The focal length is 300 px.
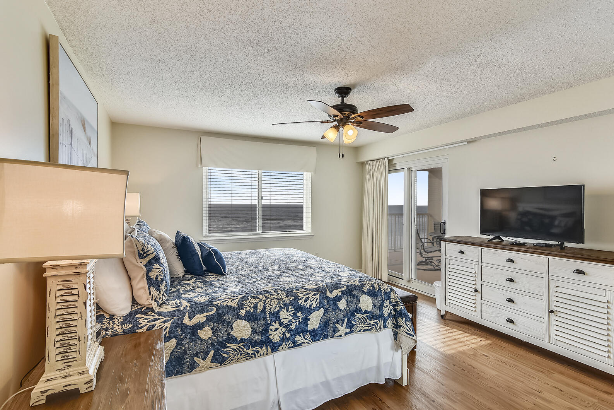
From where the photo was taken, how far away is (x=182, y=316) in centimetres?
182

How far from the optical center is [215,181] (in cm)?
484

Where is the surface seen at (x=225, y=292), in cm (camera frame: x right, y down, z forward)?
(-57, 61, 210)

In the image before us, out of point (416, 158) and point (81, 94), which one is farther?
point (416, 158)

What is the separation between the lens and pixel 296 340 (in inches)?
81.5

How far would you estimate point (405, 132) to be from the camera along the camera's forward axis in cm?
474

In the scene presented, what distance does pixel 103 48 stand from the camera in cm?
224

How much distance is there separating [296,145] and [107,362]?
456 cm

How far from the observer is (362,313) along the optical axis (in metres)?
2.32

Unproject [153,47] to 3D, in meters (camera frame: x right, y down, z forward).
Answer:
(-1.12, -1.15, 2.21)

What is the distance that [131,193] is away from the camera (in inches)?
138

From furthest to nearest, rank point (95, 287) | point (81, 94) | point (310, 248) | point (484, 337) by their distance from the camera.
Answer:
point (310, 248)
point (484, 337)
point (81, 94)
point (95, 287)

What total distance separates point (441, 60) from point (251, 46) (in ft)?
4.83

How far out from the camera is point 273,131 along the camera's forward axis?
15.3ft

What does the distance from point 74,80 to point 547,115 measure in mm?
4183

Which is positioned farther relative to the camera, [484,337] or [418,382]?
[484,337]

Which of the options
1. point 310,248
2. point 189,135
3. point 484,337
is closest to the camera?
point 484,337

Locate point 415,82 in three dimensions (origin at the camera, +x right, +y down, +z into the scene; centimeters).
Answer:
(101, -114, 283)

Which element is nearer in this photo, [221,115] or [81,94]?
[81,94]

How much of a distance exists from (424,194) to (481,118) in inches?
59.2

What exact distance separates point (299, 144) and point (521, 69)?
3.53 m

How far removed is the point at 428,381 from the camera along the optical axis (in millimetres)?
2469

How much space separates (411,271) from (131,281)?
442 cm
